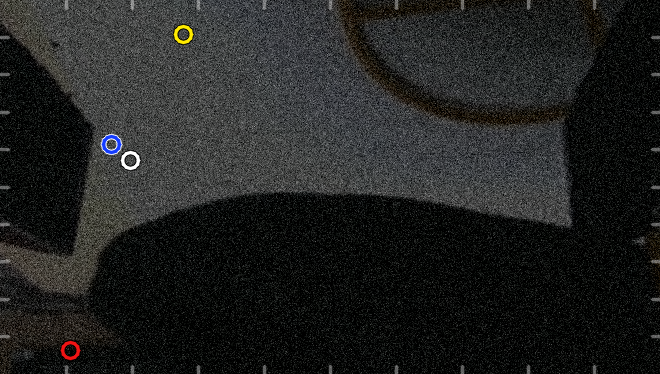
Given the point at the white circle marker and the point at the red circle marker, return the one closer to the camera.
point at the white circle marker
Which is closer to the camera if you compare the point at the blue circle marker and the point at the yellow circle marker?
point at the yellow circle marker
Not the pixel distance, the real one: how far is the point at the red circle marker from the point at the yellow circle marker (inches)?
105.8
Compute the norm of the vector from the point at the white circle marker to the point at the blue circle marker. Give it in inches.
0.7
